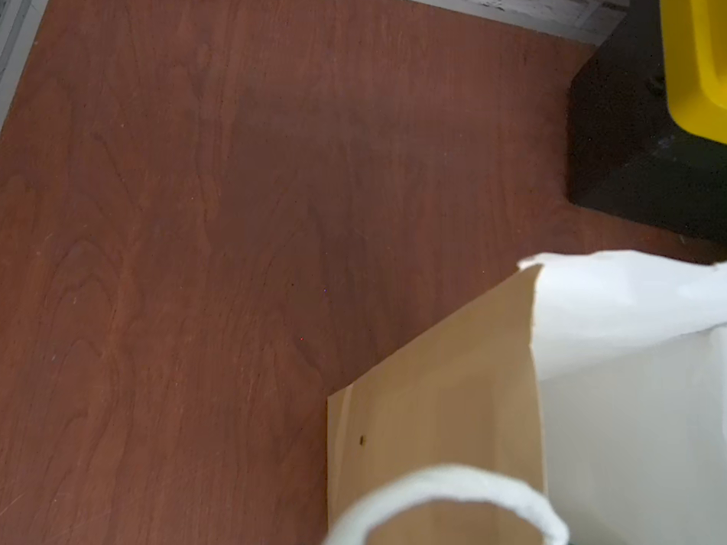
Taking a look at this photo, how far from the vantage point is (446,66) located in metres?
0.538

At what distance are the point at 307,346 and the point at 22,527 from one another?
0.739 ft

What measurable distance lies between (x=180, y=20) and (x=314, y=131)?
16.8 cm

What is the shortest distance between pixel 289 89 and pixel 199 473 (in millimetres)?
324

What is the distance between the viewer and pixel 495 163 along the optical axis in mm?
514

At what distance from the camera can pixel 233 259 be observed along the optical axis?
406 millimetres

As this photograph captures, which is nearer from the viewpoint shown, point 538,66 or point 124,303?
point 124,303

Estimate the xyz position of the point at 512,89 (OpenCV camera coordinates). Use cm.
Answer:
(14.6, -17.4, 55.0)

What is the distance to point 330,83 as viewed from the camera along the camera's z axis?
493 mm

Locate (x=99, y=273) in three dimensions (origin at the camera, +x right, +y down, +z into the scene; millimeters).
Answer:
(-206, 1, 373)

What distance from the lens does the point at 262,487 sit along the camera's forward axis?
358mm

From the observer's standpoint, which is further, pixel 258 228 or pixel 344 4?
pixel 344 4

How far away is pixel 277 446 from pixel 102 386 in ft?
0.435

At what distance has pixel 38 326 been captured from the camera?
348mm

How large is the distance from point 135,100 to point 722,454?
1.479ft

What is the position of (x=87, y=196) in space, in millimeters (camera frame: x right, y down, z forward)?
(-227, -58, 390)

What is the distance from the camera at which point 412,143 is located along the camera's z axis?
495mm

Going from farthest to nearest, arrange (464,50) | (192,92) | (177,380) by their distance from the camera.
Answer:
(464,50)
(192,92)
(177,380)

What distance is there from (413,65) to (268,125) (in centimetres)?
16.7

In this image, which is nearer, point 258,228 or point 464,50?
point 258,228

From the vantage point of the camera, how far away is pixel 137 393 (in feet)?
1.158

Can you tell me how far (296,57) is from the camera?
1.615ft

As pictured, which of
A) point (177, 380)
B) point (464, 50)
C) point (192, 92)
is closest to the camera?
point (177, 380)
